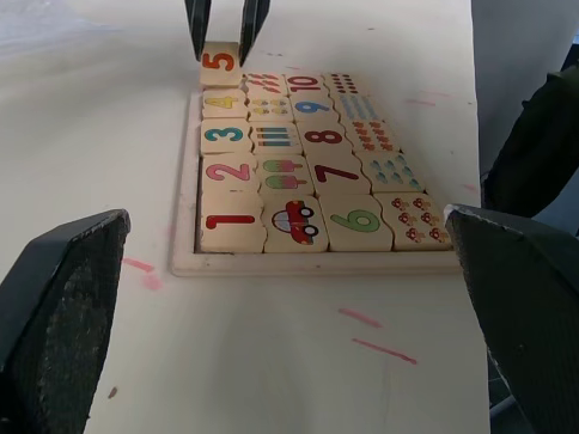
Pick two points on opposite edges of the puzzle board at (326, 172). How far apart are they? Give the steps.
Actual span ≈ 12.9 cm
Edge pixels: (182, 172), (425, 172)
Span in the image = 425 − 182 = 243 px
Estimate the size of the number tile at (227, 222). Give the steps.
Actual span ≈ 2.7 cm
Edge pixels: (200, 222), (261, 222)
Span in the image = 261 − 200 = 61 px
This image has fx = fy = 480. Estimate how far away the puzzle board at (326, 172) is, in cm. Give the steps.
Distance = focal length × actual span ÷ span in the image = 480 × 12.9 ÷ 243 = 25.5 cm
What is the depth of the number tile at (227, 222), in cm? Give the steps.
Distance = focal length × actual span ÷ span in the image = 480 × 2.7 ÷ 61 = 21.2 cm
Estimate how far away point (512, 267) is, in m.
0.080
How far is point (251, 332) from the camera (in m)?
0.167
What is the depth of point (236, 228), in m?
0.205
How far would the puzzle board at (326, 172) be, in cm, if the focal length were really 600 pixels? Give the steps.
Distance = focal length × actual span ÷ span in the image = 600 × 12.9 ÷ 243 = 31.9 cm
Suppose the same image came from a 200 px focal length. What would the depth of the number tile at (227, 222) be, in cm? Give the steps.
Distance = focal length × actual span ÷ span in the image = 200 × 2.7 ÷ 61 = 8.9 cm
